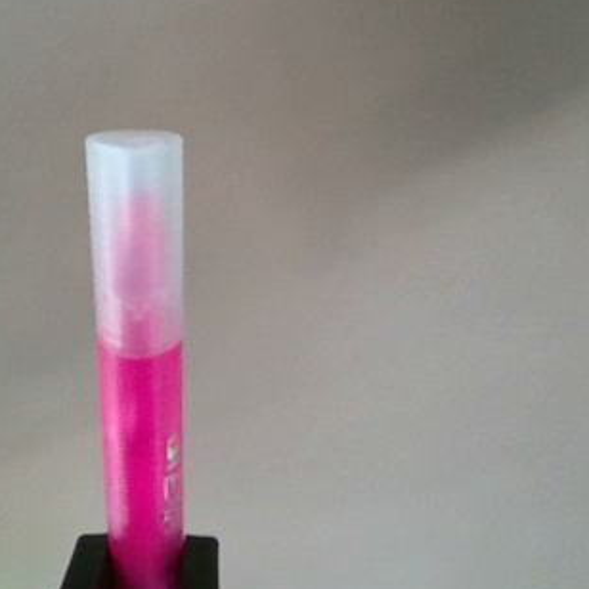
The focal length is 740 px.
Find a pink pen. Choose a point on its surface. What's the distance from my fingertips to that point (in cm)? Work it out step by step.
Where the fingertips would meet: at (151, 582), depth ≈ 16.4 cm
Pink pen: at (132, 165), depth ≈ 11.4 cm
Forward = object depth − fingertip depth = 11.4 − 16.4 = -5.0 cm
Right of the fingertips ≈ 0.0 cm
Down from the fingertips ≈ -8.2 cm
Straight-line distance = √(forward² + right² + down²) = √((-5.0)² + 0.0² + (-8.2)²) = 9.6 cm
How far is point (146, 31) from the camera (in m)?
0.22
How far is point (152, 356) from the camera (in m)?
0.13
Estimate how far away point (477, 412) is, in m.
0.35
